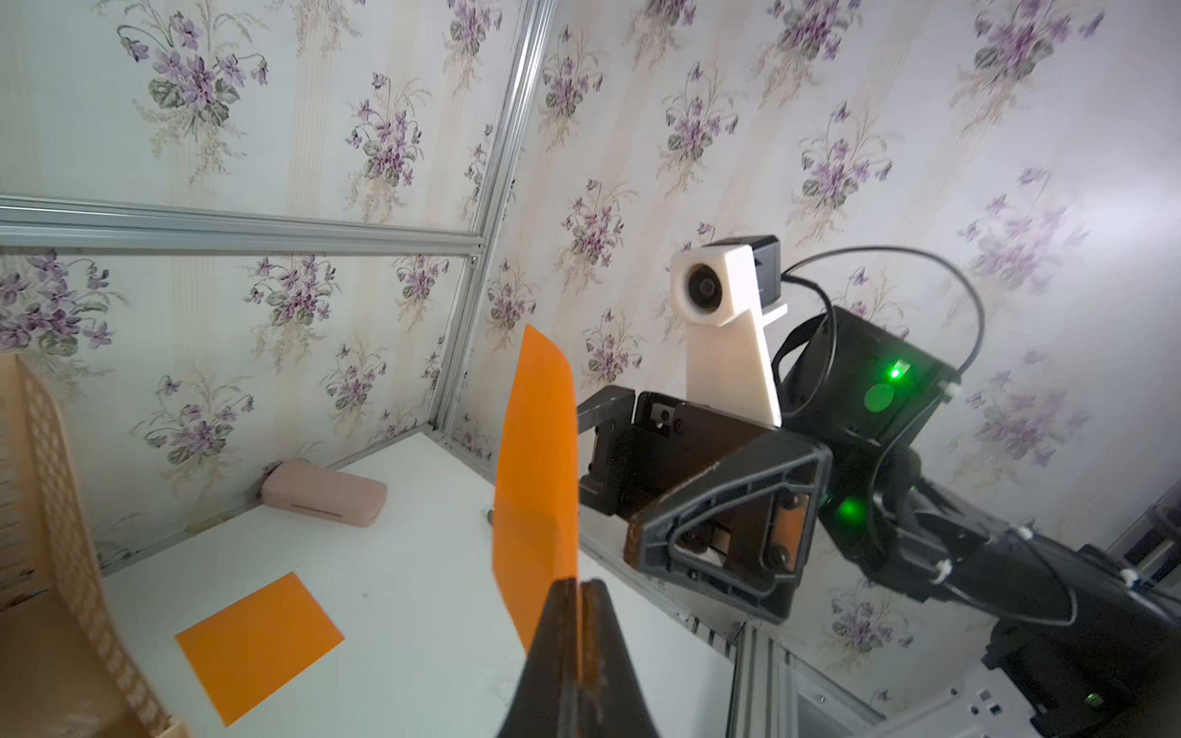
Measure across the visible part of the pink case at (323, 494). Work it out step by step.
Real span ≈ 6.9 cm
Edge pixels: (318, 516), (329, 470)
Span in the image = √((329 − 318)² + (516 − 470)²) = 47 px
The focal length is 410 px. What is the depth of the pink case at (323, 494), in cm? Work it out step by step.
Distance from the camera = focal length × real span / span in the image = 410 × 6.9 / 47 = 60.2 cm
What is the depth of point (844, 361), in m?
0.234
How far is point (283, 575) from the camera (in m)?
0.539
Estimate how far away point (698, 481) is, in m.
0.162
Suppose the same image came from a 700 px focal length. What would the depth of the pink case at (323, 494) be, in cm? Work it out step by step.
Distance from the camera = focal length × real span / span in the image = 700 × 6.9 / 47 = 102.8 cm
